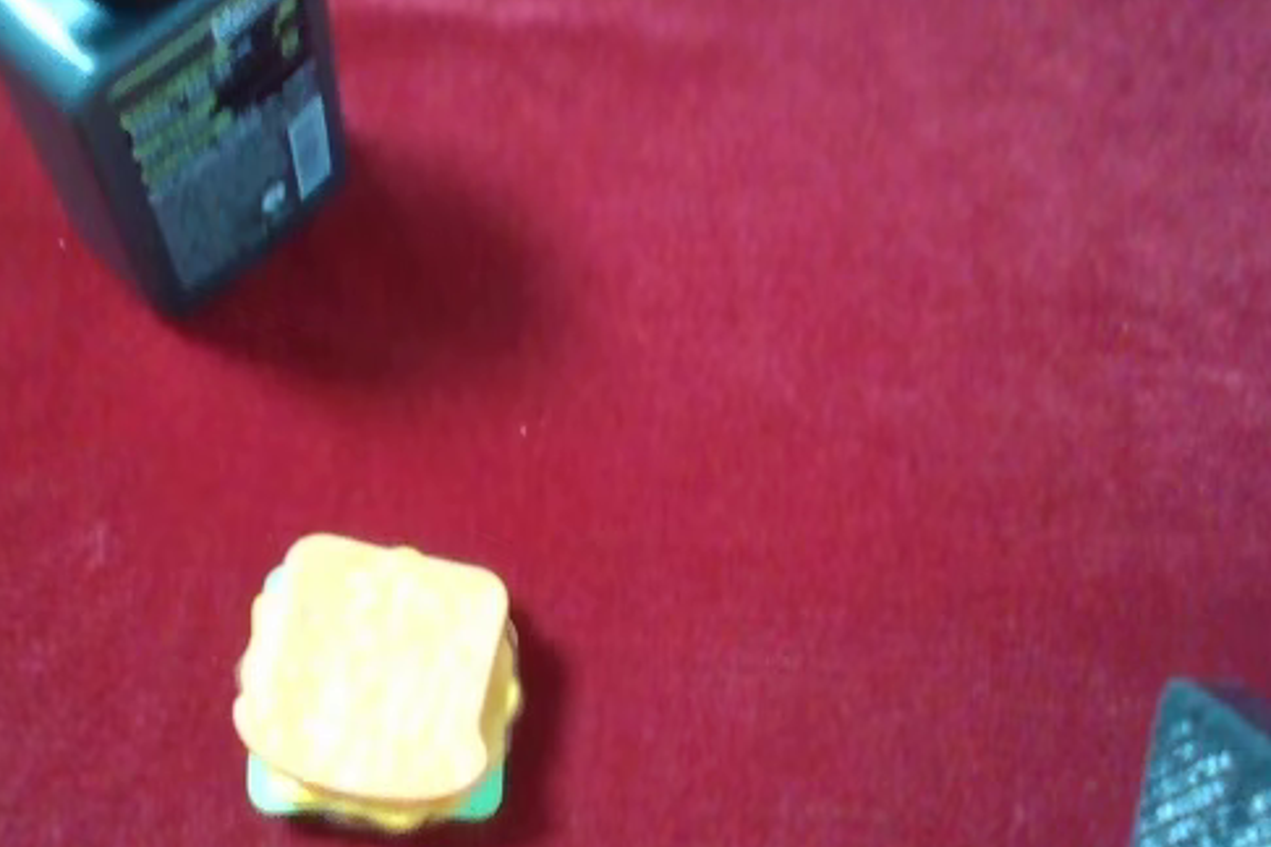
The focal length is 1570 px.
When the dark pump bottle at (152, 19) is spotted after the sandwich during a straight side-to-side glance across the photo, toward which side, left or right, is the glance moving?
left
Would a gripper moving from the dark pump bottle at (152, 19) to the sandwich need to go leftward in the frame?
no
